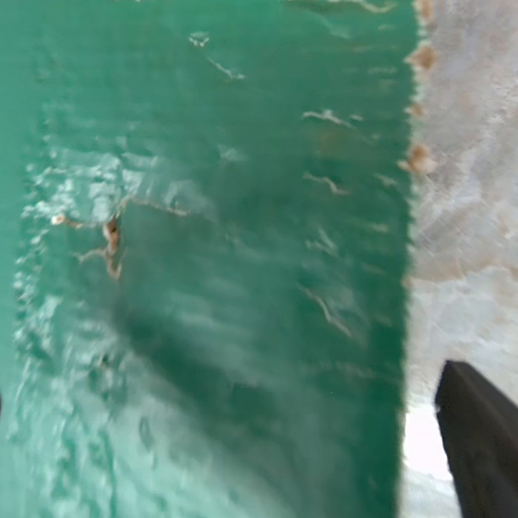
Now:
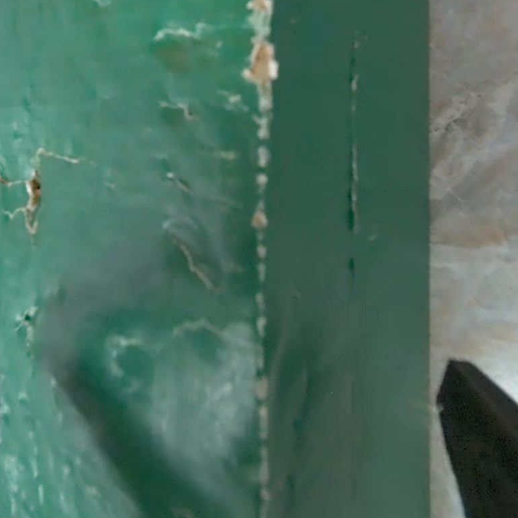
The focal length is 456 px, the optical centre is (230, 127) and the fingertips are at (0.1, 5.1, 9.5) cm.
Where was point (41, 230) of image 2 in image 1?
[128, 275]
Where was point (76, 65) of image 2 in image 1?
[194, 125]
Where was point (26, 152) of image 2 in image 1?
[108, 197]
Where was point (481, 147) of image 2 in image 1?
[449, 198]
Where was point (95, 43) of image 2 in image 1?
[221, 110]
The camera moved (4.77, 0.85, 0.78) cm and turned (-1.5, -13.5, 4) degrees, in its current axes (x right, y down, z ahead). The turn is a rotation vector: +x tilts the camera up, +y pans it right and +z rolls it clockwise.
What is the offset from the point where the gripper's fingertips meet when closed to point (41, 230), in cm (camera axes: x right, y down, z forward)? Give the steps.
Match in image 1: (128, 275)
Lens distortion: small
With the camera's turn undone = (128, 275) rotated by (1.5, 13.5, -4) degrees = (247, 262)
Parallax in x = 247 - 41 = 206 px
Pixels from centre = 247 - 230 = 17 px
Depth = (focal length * move right - pixels from centre * move ahead) / parallax = (456 * 4.77 - 17 * 0.78) / 206 = (2175.12 - 13.26) / 206 = 2161.86 / 206 = 10.5 cm
Right of the camera ~ -4.3 cm
Down from the camera ~ 2.2 cm
From the fingertips = (right, down, depth) - fingertips = (-4.3, 2.2, 10.5) - (0.1, 5.1, 9.5) = (-4.4, -2.9, 1.0) cm
Between the fingers? no
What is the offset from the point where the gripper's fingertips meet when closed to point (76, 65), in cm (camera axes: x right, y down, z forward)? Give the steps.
Match in image 1: (194, 125)
Lens distortion: small
With the camera's turn undone = (194, 125) rotated by (1.5, 13.5, -4) degrees = (302, 112)
Parallax in x = 302 - 76 = 226 px
Pixels from centre = 302 - 230 = 72 px
Depth = (focal length * move right - pixels from centre * move ahead) / parallax = (456 * 4.77 - 72 * 0.78) / 226 = (2175.12 - 56.16) / 226 = 2118.96 / 226 = 9.4 cm
Right of the camera = (x - centre x) * depth / focal length = (76 - 230) * 9.4 / 456 = -3.2 cm
Down from the camera = (y - centre y) * depth / focal length = (65 - 127) * 9.4 / 456 = -1.3 cm
From the fingertips = (right, down, depth) - fingertips = (-3.2, -1.3, 9.4) - (0.1, 5.1, 9.5) = (-3.3, -6.4, -0.1) cm
Between the fingers? no
